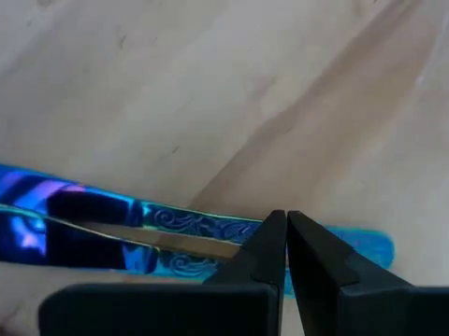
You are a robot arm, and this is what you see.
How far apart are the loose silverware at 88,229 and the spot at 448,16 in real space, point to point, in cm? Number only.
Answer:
19.5
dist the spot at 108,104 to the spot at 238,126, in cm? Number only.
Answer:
5.1
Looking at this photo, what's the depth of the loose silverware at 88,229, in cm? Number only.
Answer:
11.7
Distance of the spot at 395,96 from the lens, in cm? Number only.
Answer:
14.1
